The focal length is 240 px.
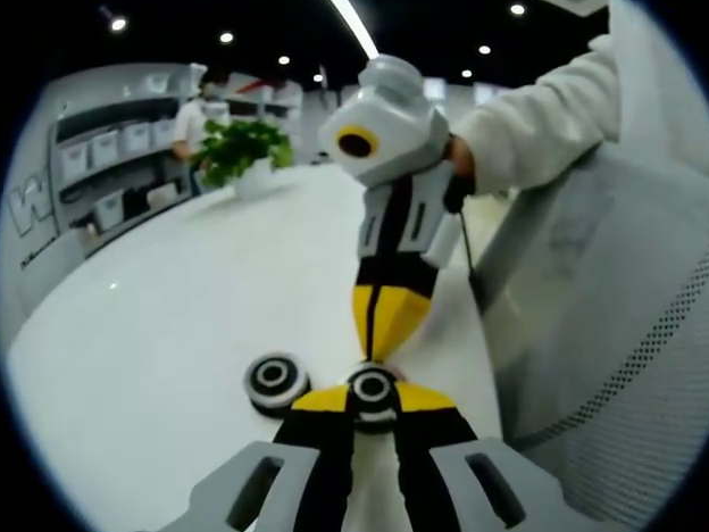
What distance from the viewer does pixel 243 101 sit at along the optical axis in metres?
2.425

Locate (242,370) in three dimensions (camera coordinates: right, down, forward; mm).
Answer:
(-85, 77, 156)

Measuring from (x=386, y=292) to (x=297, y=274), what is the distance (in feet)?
0.535

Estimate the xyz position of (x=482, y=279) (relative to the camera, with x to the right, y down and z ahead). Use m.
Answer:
(0.139, 0.014, 0.238)

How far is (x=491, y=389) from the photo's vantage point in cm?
12.6

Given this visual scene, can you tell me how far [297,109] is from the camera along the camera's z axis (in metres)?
3.740

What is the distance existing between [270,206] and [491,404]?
630mm

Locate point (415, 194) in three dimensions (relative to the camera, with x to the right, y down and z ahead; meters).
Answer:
(0.039, -0.046, 0.148)

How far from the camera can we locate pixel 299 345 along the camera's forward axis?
0.179 meters

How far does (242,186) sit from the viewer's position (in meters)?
0.721

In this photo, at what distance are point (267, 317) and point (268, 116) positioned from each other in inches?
157.50

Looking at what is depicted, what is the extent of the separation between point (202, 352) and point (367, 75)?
0.245m

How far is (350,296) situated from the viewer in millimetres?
233

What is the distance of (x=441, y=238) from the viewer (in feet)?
0.419

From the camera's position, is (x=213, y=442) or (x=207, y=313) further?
(x=207, y=313)

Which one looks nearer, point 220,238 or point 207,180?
point 220,238

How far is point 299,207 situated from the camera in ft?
1.849

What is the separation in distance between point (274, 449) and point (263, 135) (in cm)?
77.9

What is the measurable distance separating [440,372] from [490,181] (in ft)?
0.550

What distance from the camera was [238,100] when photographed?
2325 mm

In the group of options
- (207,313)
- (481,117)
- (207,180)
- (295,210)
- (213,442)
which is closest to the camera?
(213,442)

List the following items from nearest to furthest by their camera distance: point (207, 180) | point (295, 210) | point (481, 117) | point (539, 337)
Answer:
point (539, 337) → point (481, 117) → point (295, 210) → point (207, 180)

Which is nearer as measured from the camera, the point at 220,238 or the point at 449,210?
the point at 449,210
